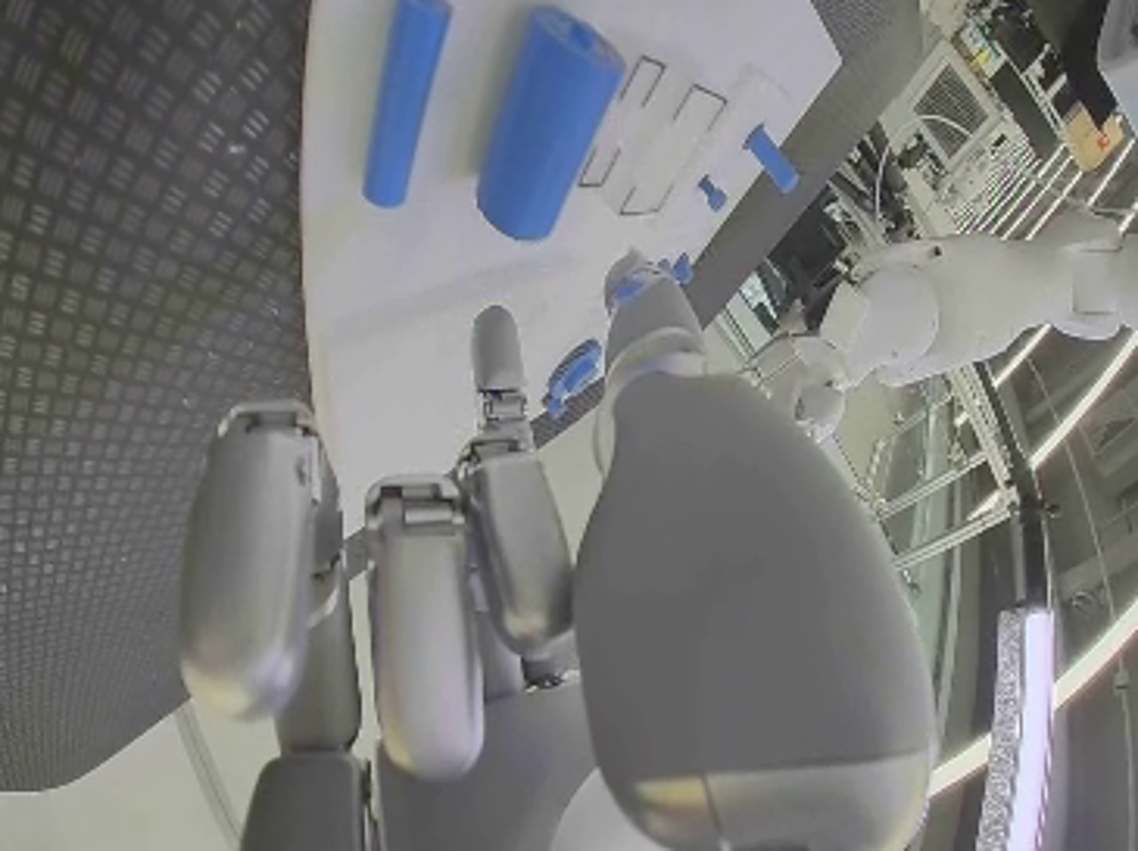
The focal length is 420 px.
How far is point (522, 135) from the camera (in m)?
0.12
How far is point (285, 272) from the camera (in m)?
0.12
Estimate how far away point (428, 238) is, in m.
0.16
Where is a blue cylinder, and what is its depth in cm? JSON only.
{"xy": [565, 76], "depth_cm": 10.3}
